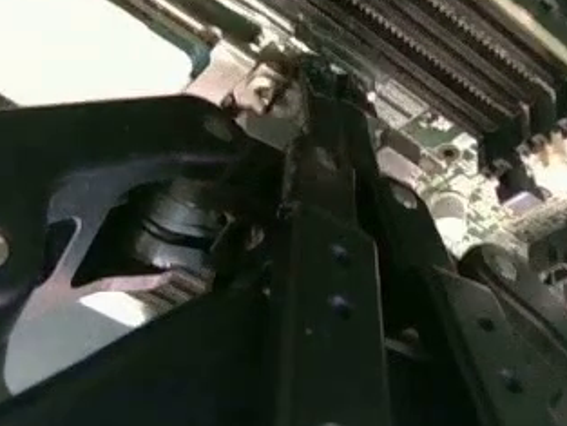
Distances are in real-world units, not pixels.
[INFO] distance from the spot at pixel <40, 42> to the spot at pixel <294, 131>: 6.1 centimetres
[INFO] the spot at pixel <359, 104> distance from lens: 14.9 centimetres
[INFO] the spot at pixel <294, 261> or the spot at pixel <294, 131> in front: The spot at pixel <294, 261>
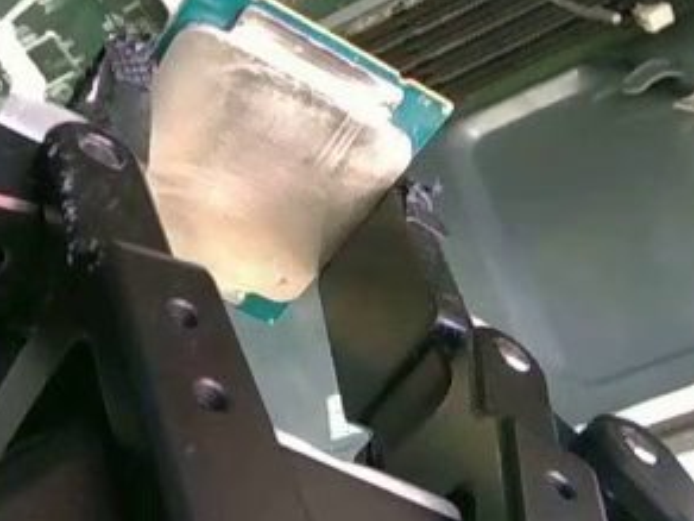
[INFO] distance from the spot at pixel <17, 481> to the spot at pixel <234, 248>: 8.9 centimetres
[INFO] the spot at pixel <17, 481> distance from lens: 6.8 centimetres
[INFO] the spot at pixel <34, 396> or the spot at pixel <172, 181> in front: The spot at pixel <34, 396>
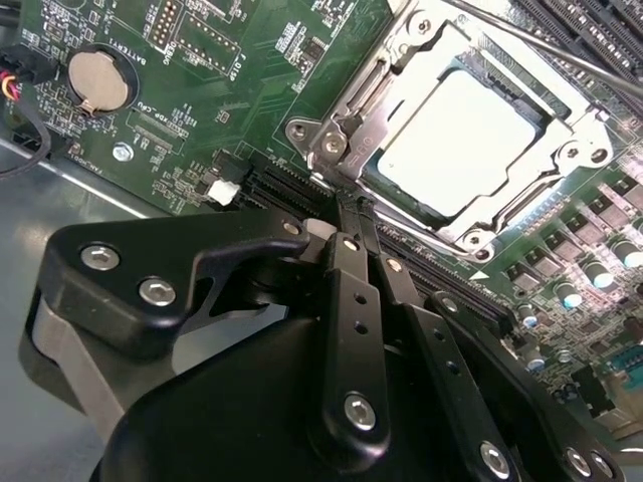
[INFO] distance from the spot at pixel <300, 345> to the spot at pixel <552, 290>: 14.9 centimetres
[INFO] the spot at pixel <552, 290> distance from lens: 18.0 centimetres
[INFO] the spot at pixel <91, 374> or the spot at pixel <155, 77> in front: The spot at pixel <91, 374>
